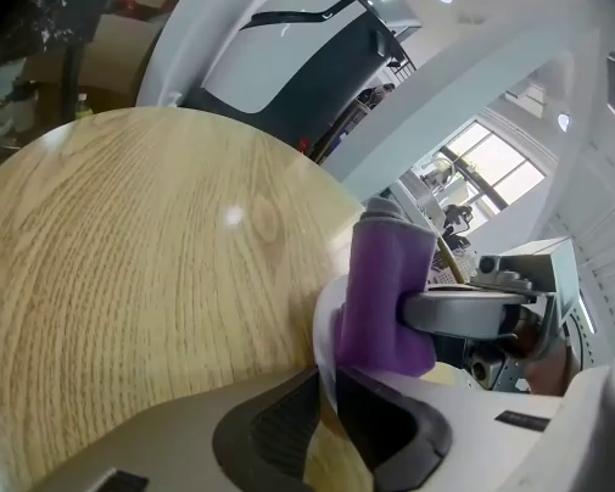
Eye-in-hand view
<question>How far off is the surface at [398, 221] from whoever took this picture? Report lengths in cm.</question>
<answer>approximately 10.7 centimeters</answer>
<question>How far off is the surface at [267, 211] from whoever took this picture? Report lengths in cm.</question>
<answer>approximately 17.2 centimeters</answer>
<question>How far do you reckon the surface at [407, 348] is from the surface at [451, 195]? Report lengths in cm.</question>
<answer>approximately 551.0 centimeters</answer>
